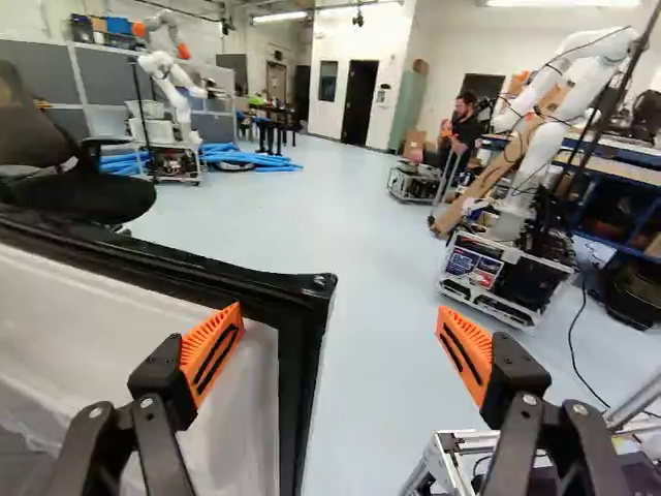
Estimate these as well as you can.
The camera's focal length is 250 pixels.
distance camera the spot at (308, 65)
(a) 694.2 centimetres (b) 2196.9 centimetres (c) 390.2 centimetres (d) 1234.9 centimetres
a

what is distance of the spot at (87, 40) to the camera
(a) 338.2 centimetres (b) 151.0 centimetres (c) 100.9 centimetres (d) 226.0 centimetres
d

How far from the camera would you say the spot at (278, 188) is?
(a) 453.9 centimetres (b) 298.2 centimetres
b

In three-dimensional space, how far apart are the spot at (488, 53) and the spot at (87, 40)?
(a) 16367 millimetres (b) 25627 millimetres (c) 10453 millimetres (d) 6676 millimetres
d

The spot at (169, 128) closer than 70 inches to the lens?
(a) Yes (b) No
b

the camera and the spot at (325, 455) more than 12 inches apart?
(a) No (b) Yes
b

